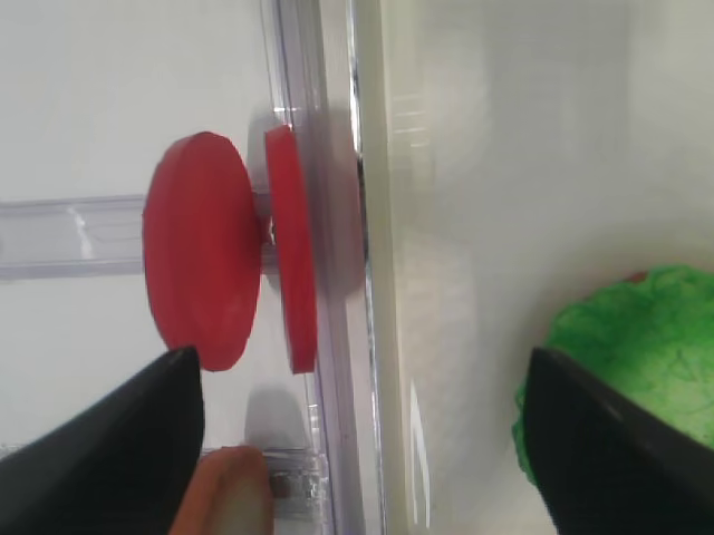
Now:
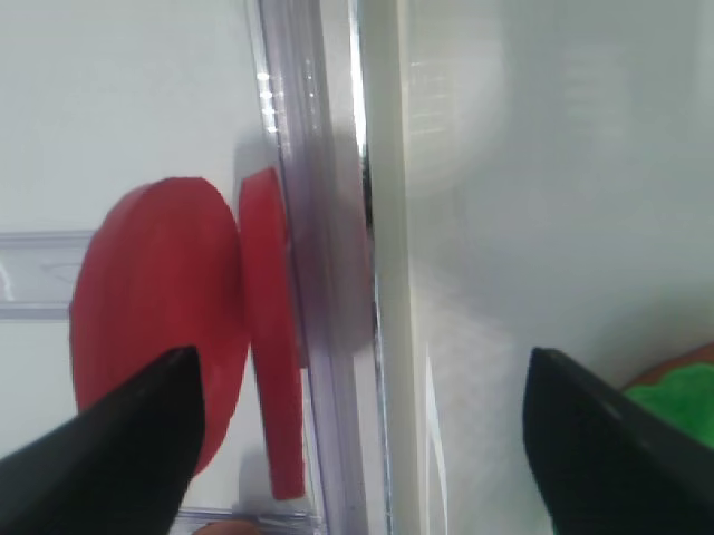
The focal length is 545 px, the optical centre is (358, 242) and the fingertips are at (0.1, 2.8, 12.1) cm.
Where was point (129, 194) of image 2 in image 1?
[177, 142]
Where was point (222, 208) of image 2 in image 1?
[241, 168]
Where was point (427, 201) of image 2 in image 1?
[408, 172]
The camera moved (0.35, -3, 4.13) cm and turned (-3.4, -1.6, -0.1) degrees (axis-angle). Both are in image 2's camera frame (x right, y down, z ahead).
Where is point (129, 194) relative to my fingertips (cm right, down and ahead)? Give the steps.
In image 1: (177, 142)
Lens distortion: small
Without the rotation = (177, 142) rotated by (3.4, 1.6, 0.1) degrees = (192, 109)
Shift in y = 109 − 194 = -85 px
Pixels from centre = 109 − 242 = -133 px
Depth = (focal length × move down − pixels from centre × move ahead) / shift = (545 × (-3) − (-133) × 4.13) / (-85) = (-1635 − (-549.29)) / (-85) = -1085.71 / (-85) = 12.8 cm
Right of the camera = (x − centre x) × depth / focal length = (129 − 358) × 12.8 / 545 = -5.4 cm
Down from the camera = (y − centre y) × depth / focal length = (194 − 242) × 12.8 / 545 = -1.1 cm
Offset = (right, down, depth) − fingertips = (-5.4, -1.1, 12.8) − (0.1, 2.8, 12.1) = (-5.5, -3.9, 0.7) cm
Between the fingers? no
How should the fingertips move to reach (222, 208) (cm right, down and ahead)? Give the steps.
In image 1: (241, 168)
Lens distortion: small
Without the rotation = (241, 168) rotated by (3.4, 1.6, 0.1) degrees = (256, 135)
Shift in y = 135 − 208 = -73 px
Pixels from centre = 135 − 242 = -107 px
Depth = (focal length × move down − pixels from centre × move ahead) / shift = (545 × (-3) − (-107) × 4.13) / (-73) = (-1635 − (-441.91)) / (-73) = -1193.09 / (-73) = 16.3 cm
Right of the camera = (x − centre x) × depth / focal length = (222 − 358) × 16.3 / 545 = -4.1 cm
Down from the camera = (y − centre y) × depth / focal length = (208 − 242) × 16.3 / 545 = -1.0 cm
Offset = (right, down, depth) − fingertips = (-4.1, -1.0, 16.3) − (0.1, 2.8, 12.1) = (-4.2, -3.8, 4.2) cm
Between the fingers? no
